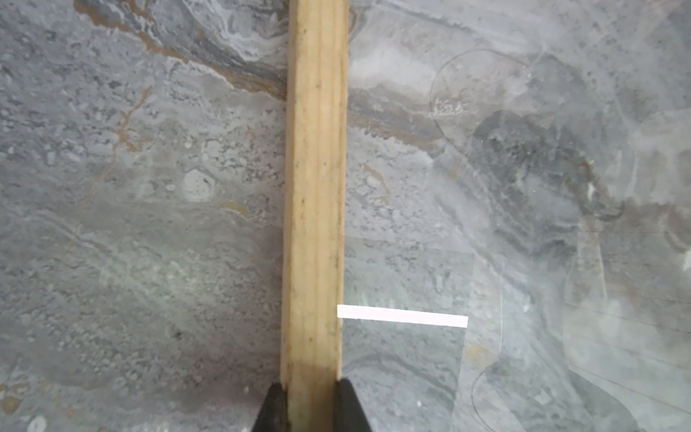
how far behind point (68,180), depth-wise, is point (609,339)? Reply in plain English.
The front-to-back separation from point (68,180) back to point (609,339) is 6.1 centimeters.
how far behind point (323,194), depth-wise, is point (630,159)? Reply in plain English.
The front-to-back separation from point (323,194) back to point (630,159) is 5.9 centimeters.
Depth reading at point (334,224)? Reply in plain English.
Point (334,224) appears at a camera distance of 9.6 centimeters.
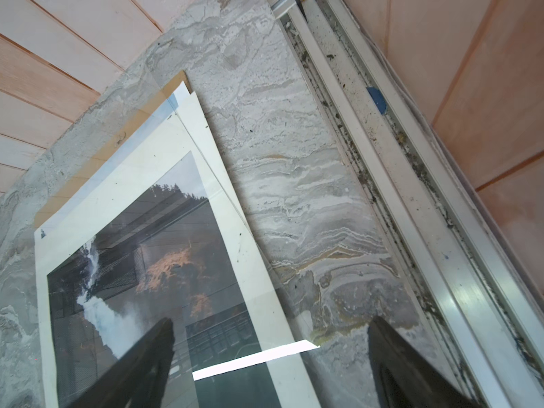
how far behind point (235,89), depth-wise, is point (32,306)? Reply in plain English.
The front-to-back separation from point (235,89) back to point (32,306) is 9.7 centimeters.
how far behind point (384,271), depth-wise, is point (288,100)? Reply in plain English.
The front-to-back separation from point (384,271) back to point (288,100) is 4.2 centimeters.
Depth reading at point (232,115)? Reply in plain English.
Point (232,115) appears at a camera distance of 20.0 centimeters.
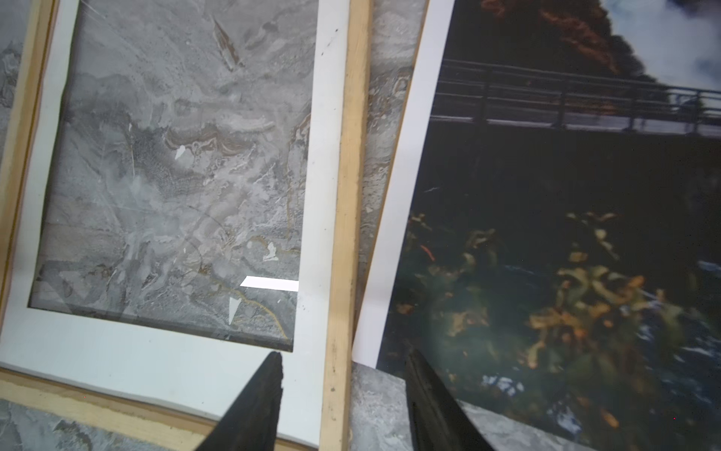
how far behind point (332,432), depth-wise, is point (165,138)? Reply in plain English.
The front-to-back separation from point (332,432) back to point (165,138) is 7.0 centimeters.
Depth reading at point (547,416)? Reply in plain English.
Point (547,416) appears at a camera distance of 14.0 centimeters.
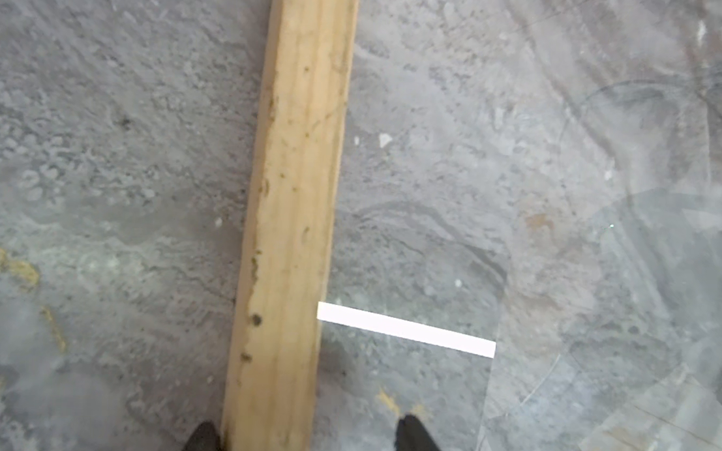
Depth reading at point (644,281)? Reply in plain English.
Point (644,281) appears at a camera distance of 14.8 centimeters.
